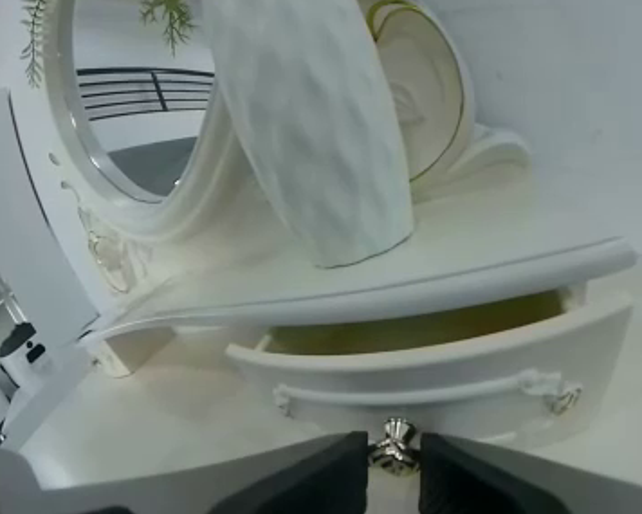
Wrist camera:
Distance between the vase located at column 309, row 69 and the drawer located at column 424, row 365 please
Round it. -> 11 centimeters.
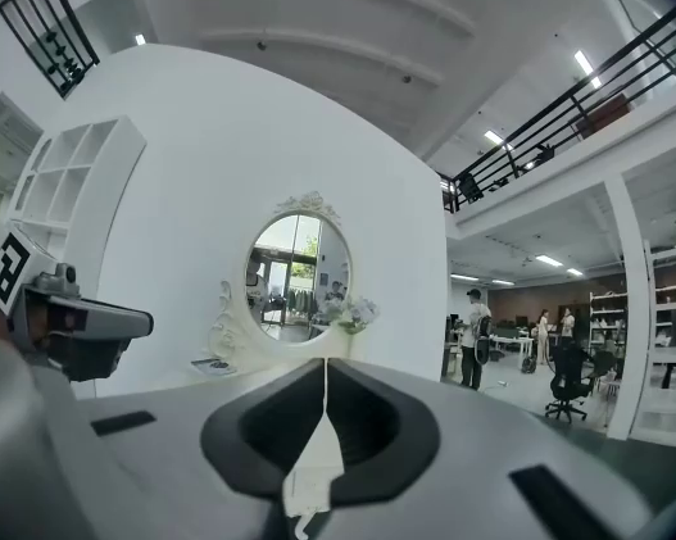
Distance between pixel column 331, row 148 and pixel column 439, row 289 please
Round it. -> 98 centimeters.
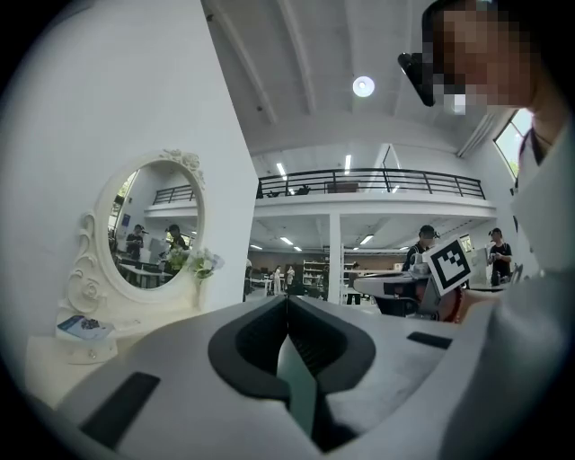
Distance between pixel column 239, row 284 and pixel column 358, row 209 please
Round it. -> 275 centimeters.
